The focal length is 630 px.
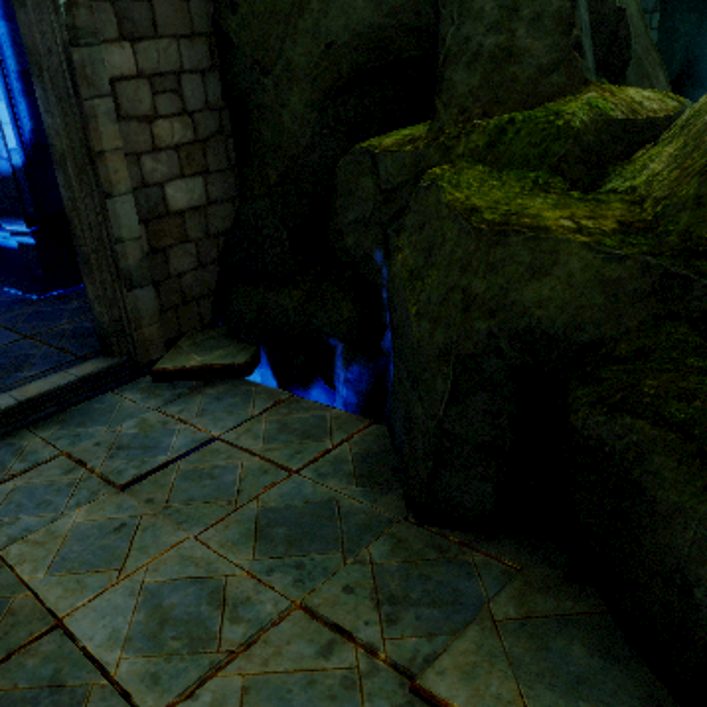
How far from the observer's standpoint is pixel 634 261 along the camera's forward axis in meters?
3.26

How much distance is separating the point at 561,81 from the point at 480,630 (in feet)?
11.6

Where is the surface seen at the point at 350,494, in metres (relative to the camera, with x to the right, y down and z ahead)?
(-0.05, 0.95, 4.24)

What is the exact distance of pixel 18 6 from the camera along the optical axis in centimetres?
516

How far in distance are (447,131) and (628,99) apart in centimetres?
115

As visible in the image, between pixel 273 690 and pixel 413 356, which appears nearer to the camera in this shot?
pixel 273 690

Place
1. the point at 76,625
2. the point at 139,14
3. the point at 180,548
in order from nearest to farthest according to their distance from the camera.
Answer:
the point at 76,625 < the point at 180,548 < the point at 139,14

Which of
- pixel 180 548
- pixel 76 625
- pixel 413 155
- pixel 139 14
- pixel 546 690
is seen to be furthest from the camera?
pixel 139 14

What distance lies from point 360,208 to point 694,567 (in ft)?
12.4

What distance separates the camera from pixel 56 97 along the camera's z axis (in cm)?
545

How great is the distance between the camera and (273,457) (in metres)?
4.72

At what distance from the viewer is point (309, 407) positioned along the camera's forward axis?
5.46 meters

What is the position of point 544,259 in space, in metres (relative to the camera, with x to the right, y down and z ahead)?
(0.92, -0.46, 3.41)

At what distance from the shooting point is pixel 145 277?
248 inches

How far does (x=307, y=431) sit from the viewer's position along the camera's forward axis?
506cm

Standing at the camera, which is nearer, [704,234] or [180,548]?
[704,234]

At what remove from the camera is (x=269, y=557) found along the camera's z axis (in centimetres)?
366

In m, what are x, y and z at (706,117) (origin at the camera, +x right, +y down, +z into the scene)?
(1.84, -1.26, 3.82)

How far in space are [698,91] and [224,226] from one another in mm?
19753

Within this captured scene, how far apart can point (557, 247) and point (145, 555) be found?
289 centimetres

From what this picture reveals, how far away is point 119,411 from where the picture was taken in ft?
18.5

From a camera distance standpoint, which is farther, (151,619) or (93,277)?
(93,277)

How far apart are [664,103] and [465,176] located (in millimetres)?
1548
